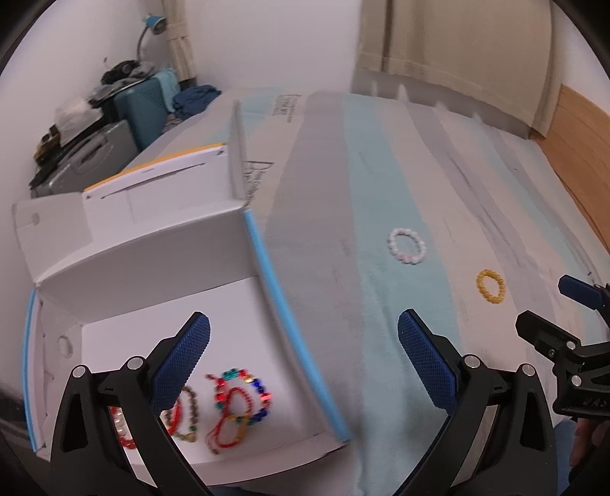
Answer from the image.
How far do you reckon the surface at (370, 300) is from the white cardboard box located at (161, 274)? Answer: It's about 27.1 cm.
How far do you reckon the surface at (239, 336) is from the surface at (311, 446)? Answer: It's about 15.6 cm.
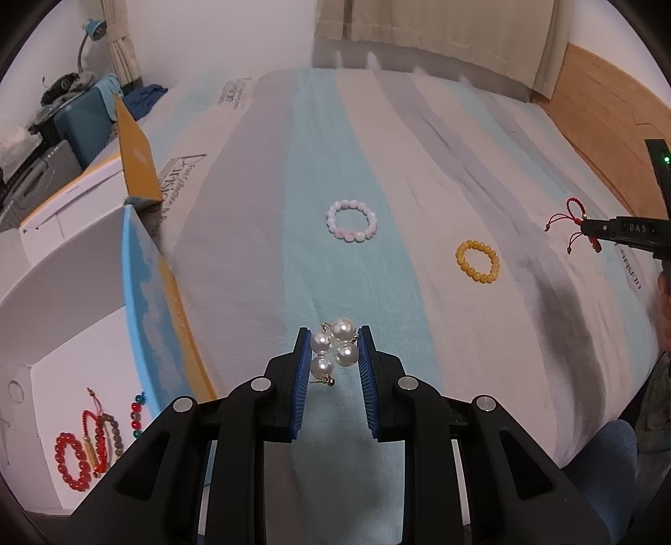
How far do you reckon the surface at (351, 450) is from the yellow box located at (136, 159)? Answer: It's about 38.1 cm.
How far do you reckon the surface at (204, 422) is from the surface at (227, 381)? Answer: It's about 16.6 cm.
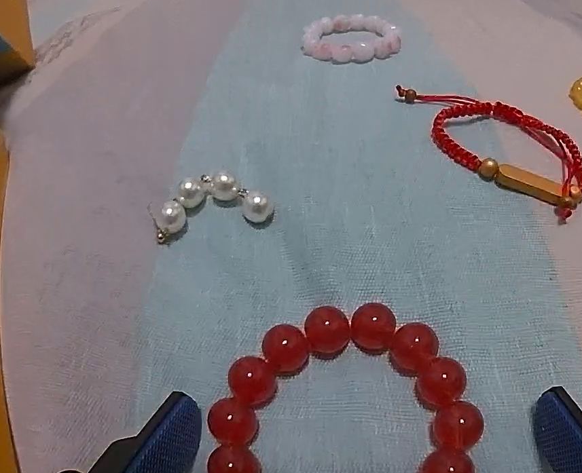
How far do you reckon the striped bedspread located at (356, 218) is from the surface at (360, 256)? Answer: It's about 1.7 cm.
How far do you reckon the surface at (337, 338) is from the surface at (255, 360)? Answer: It's about 2.5 cm.
